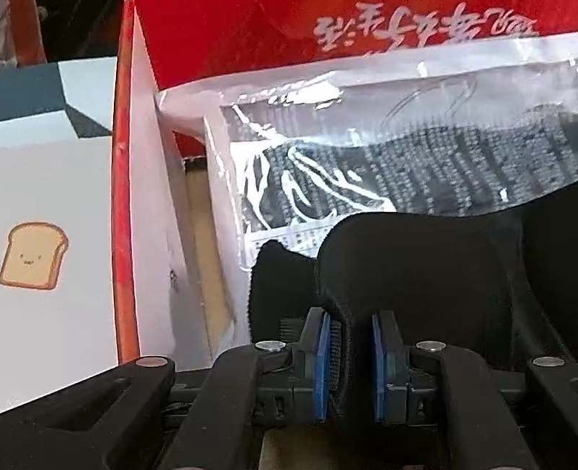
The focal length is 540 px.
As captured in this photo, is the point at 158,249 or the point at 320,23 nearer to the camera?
the point at 158,249

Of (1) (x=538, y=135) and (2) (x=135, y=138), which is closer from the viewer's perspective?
(2) (x=135, y=138)

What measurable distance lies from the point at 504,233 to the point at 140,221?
5.84 inches

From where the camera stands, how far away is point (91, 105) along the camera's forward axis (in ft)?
1.22

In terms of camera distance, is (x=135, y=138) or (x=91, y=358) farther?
(x=91, y=358)

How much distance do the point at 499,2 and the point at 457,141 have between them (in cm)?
8.7

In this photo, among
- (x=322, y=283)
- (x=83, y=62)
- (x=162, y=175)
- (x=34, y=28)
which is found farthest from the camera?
(x=34, y=28)

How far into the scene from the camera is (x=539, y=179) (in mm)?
263

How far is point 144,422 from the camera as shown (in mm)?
81

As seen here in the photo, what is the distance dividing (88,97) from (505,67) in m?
0.29

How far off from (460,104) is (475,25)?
0.05m

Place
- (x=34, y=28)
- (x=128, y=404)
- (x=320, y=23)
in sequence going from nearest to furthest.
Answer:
(x=128, y=404)
(x=320, y=23)
(x=34, y=28)

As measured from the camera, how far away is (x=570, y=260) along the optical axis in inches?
8.12

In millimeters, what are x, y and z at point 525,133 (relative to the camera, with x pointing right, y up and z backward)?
(128, 54, -271)

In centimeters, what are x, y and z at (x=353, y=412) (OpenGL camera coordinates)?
(1.7, -5.0, -14.7)

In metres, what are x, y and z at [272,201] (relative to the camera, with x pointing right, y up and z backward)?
(-0.008, 0.015, -0.251)

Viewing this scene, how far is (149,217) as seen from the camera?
0.639 feet

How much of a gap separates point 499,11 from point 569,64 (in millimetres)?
53

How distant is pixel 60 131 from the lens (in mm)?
356

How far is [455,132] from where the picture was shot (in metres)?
0.27

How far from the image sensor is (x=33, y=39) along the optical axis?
0.71m

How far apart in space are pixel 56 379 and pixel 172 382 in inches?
7.64

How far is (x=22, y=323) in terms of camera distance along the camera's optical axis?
272 millimetres
